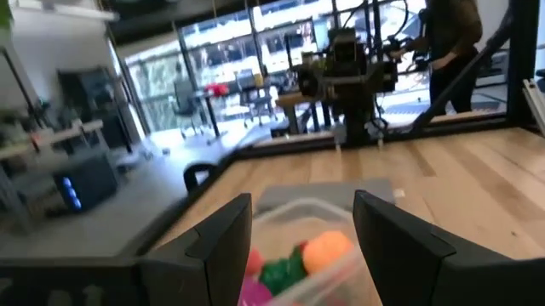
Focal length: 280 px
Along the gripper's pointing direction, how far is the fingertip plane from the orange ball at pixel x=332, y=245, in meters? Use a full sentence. The forward offset of the orange ball at pixel x=332, y=245 from the gripper's fingertips along the tool axis is 0.136 meters.
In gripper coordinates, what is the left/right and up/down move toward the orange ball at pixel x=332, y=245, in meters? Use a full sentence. The alignment correction needed for the orange ball at pixel x=332, y=245 in the tool frame is 0.047 meters right and 0.125 meters down.
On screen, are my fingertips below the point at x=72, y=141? Yes.
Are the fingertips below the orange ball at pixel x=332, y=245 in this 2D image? No.
